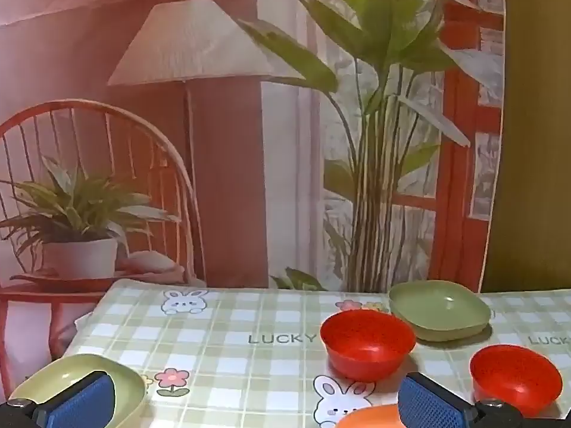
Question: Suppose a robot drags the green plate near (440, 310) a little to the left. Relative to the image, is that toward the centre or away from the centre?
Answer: toward the centre

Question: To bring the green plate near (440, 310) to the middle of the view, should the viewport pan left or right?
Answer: right

